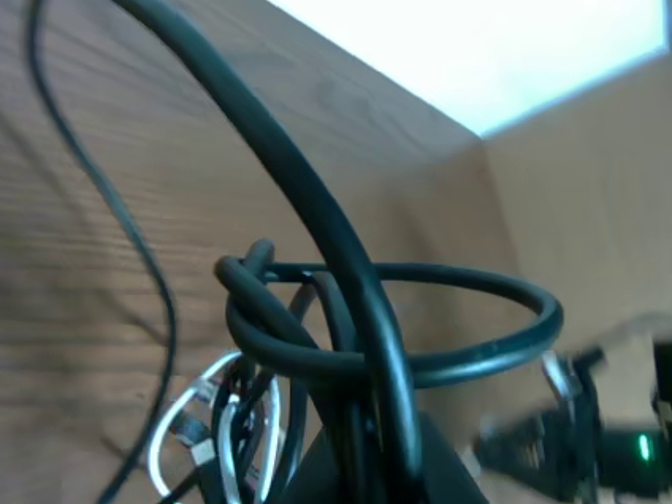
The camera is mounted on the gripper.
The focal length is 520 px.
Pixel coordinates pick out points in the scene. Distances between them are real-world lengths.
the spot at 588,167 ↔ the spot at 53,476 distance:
909 mm.
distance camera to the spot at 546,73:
830 mm.
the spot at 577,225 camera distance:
901 mm.
